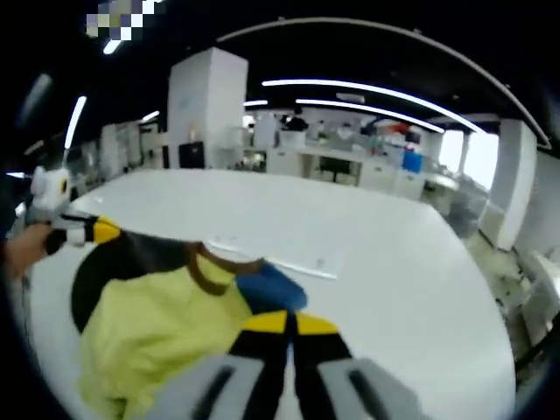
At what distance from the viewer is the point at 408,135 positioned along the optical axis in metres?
3.778

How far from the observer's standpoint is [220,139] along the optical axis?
2.511 meters

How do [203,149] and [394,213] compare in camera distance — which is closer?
[394,213]

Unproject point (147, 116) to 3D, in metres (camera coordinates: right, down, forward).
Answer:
(-4.236, -3.339, 3.601)

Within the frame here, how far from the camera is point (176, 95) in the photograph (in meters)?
2.020

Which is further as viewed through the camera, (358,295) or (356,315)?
(358,295)

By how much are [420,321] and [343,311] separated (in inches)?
5.59

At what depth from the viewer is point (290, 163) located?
7.114 feet

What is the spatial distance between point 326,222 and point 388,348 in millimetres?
365

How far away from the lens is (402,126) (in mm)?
4509

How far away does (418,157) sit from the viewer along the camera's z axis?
5.817 ft

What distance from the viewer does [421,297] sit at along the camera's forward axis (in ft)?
0.851

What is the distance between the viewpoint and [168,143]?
7.996 feet

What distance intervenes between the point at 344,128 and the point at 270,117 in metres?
4.041

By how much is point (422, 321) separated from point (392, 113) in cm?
662.9

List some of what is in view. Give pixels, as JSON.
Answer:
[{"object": "garment", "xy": [149, 332]}]

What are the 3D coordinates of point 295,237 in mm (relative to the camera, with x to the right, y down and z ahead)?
(19, 26, 426)

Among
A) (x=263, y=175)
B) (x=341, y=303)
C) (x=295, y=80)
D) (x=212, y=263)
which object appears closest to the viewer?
(x=212, y=263)
